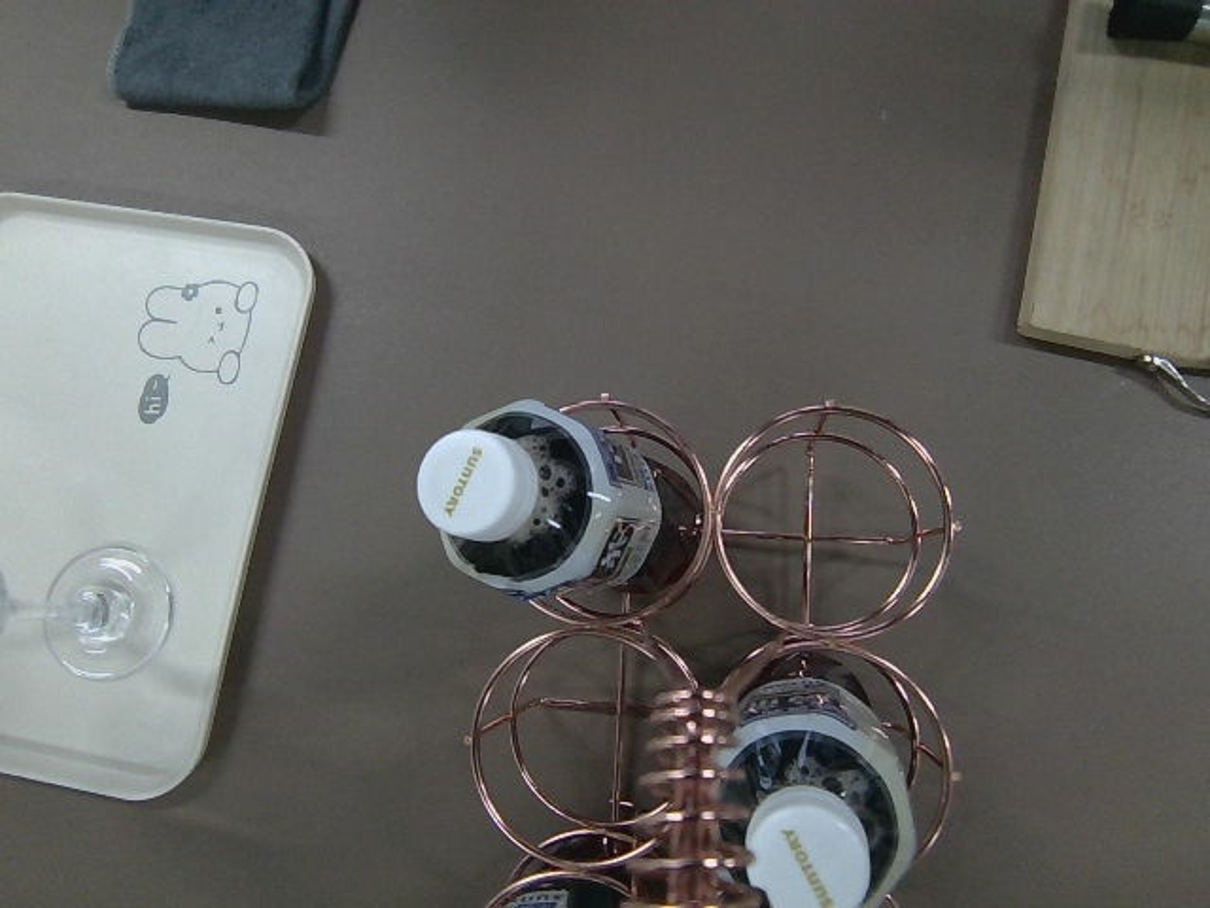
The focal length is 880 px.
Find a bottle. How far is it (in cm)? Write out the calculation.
Pixel: (543, 506)
Edges: (516, 595), (594, 429)
Apparent span = √((594 - 516)² + (595 - 429)²) = 183 px
Actual span ≈ 6.5 cm
Distance = focal length · actual span / apparent span = 880 · 6.5 / 183 = 31.3 cm
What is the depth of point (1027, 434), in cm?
45.2
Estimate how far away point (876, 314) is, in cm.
46.9
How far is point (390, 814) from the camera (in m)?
0.439
